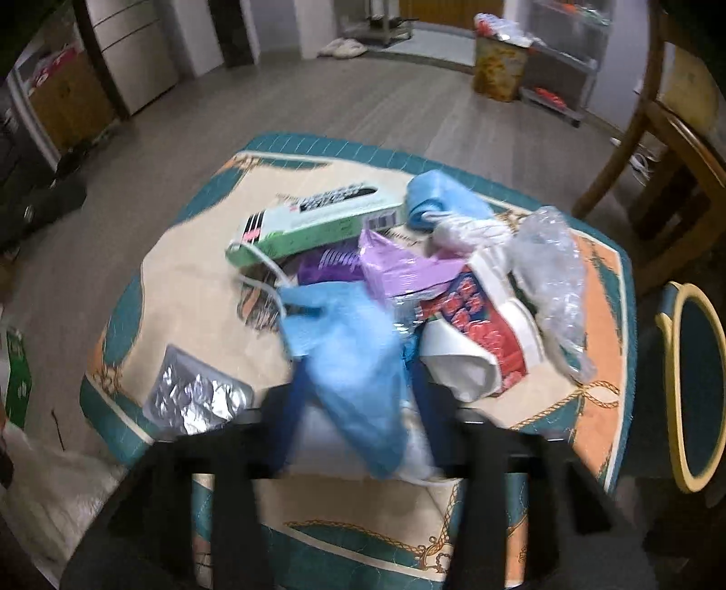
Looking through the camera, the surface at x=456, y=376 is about 0.15 m away.
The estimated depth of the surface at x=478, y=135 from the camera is 0.70 m.
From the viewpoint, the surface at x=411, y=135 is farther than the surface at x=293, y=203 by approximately 0.48 m.
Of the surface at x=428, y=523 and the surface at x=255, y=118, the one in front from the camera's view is the surface at x=428, y=523.
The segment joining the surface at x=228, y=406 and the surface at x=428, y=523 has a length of 0.16 m.
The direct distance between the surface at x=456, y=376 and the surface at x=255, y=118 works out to 1.07 m.
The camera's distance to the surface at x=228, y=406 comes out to 0.17 m.
